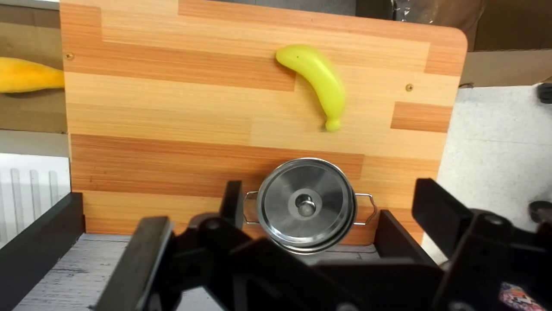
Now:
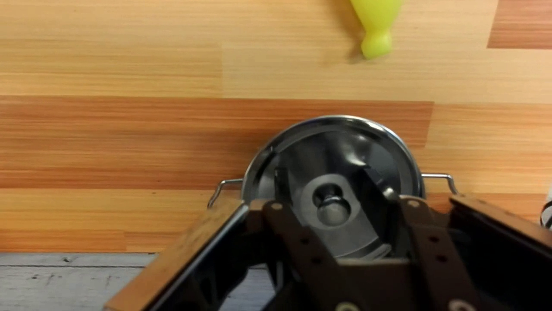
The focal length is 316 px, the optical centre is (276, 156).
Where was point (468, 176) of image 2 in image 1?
[383, 196]
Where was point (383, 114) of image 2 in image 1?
[336, 159]
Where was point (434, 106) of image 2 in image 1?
[365, 156]
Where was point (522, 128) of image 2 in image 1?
[411, 171]
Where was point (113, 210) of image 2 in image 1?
[175, 208]
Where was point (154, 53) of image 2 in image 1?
[214, 120]
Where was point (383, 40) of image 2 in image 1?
[335, 123]
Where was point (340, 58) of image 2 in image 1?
[315, 129]
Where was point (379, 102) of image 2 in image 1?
[335, 153]
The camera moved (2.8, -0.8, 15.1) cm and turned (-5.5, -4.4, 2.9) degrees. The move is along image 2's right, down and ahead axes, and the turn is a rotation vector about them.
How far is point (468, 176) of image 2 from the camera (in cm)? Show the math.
Same point in image 1: (383, 196)
Lens distortion: small
With the camera's turn undone = (383, 196) rotated by (5.5, 4.4, -2.9) degrees = (411, 160)
Parallax in x = 411 - 468 = -57 px
Pixels from centre = 411 - 276 = 135 px
Depth = (focal length * move right - pixels from centre * move ahead) / parallax = (316 * 2.8 - 135 * 15.1) / (-57) = (884.8 - 2038.5) / (-57) = -1153.7 / (-57) = 20.2 cm
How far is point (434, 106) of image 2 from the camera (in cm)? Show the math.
Same point in image 1: (365, 156)
Lens distortion: small
With the camera's turn undone = (365, 156) rotated by (5.5, 4.4, -2.9) degrees = (391, 120)
Parallax in x = 391 - 434 = -43 px
Pixels from centre = 391 - 276 = 115 px
Depth = (focal length * move right - pixels from centre * move ahead) / parallax = (316 * 2.8 - 115 * 15.1) / (-43) = (884.8 - 1736.5) / (-43) = -851.7 / (-43) = 19.8 cm
